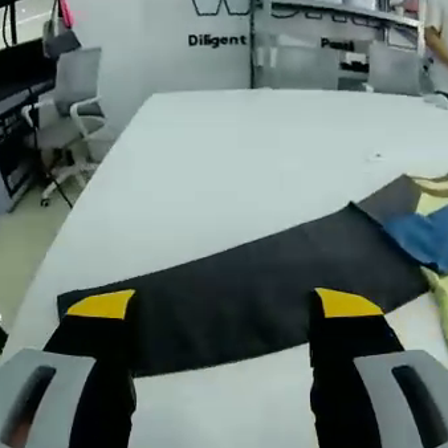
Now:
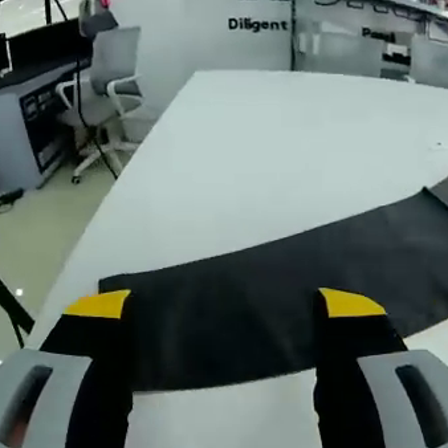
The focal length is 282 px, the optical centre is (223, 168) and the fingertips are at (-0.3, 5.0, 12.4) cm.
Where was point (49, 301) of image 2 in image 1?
[20, 315]
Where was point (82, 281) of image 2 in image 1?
[47, 295]
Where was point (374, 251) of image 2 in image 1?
[293, 264]
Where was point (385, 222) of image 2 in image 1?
[305, 238]
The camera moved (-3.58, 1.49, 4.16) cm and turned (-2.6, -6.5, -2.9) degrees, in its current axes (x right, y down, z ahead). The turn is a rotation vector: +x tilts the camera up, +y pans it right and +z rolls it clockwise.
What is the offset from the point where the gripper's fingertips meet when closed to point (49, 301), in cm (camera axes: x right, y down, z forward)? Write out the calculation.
Same point in image 1: (20, 315)
Lens distortion: too large to triangulate
Estimated depth ~ 15.6 cm
Right of the camera ~ -12.3 cm
Down from the camera ~ 9.5 cm
Offset = (right, down, depth) - fingertips = (-12.3, 9.5, 15.6) - (-0.3, 5.0, 12.4) = (-12.0, 4.5, 3.2) cm
Would the fingertips close on that exact spot? no
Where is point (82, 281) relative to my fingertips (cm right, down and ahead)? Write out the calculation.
Same point in image 1: (47, 295)
Lens distortion: too large to triangulate
Estimated depth ~ 17.6 cm
Right of the camera ~ -10.3 cm
Down from the camera ~ 8.3 cm
Offset = (right, down, depth) - fingertips = (-10.3, 8.3, 17.6) - (-0.3, 5.0, 12.4) = (-10.0, 3.3, 5.2) cm
Would the fingertips close on that exact spot? no
